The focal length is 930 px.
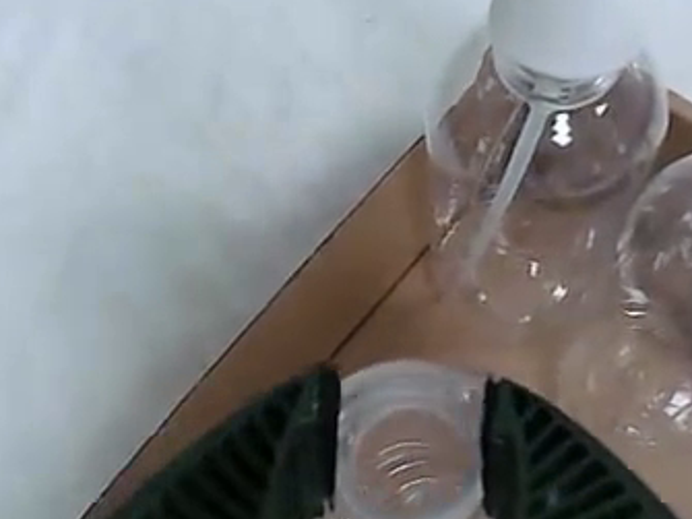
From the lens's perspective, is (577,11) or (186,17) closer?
(577,11)

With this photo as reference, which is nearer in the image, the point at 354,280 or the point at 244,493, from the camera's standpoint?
the point at 244,493

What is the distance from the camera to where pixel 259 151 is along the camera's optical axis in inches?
10.48

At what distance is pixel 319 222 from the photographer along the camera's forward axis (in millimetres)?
255

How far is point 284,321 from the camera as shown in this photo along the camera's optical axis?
0.203 meters

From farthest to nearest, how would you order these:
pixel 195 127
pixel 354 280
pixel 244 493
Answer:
pixel 195 127 → pixel 354 280 → pixel 244 493

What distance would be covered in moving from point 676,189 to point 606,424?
9.4cm

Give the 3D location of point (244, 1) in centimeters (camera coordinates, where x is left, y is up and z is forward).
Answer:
(3.0, 7.8, 28.9)

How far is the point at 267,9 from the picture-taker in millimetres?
287

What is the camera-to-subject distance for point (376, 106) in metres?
0.268

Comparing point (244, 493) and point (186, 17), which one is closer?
point (244, 493)

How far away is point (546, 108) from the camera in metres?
0.146

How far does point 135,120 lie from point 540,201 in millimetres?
149

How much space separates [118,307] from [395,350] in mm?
75

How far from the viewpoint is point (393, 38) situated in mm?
278

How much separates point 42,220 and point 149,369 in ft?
0.181

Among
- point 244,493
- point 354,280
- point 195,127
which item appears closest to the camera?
point 244,493

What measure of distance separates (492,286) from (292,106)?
0.095m

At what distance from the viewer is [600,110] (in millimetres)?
146

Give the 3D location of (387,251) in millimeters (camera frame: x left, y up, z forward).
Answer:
(-10, 2, 223)

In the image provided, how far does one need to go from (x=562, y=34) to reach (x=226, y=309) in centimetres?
13.9

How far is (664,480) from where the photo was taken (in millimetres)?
215

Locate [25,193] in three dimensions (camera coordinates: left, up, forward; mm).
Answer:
(88, 18, 268)
